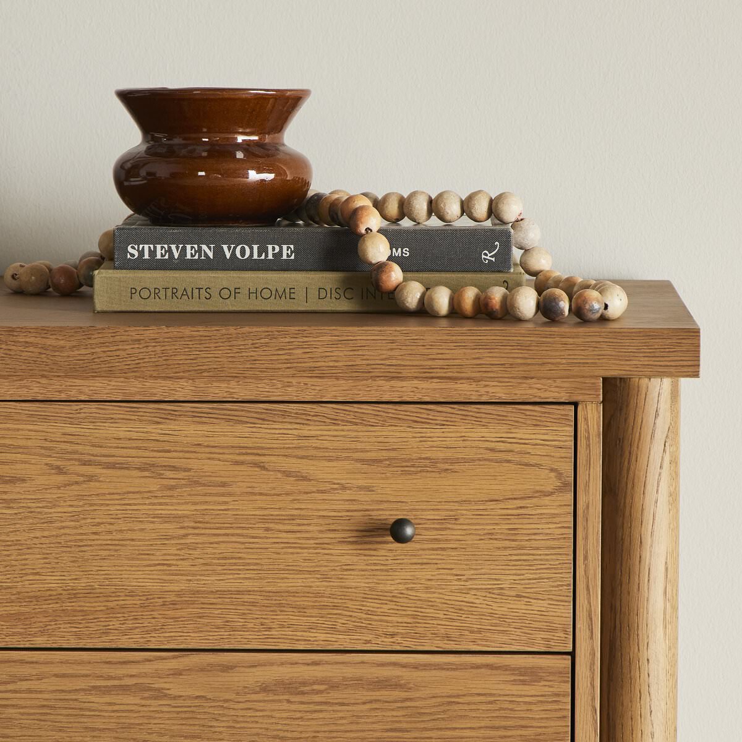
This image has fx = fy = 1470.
the olive green book at (268,290) len ... 31.0 centimetres
the brown glass vase at (211,156) real width ... 13.6 centimetres
longest side of the stack of book at (289,266) ... 30.0 centimetres
depth at the wooden bead garland at (391,273) ... 103.4 centimetres
the vase flared rim at (212,92) max extent ... 14.0 centimetres
the olive green book at (268,290) observed depth ... 105.4 centimetres
the gray hardcover book at (309,248) actual length ... 28.7 centimetres
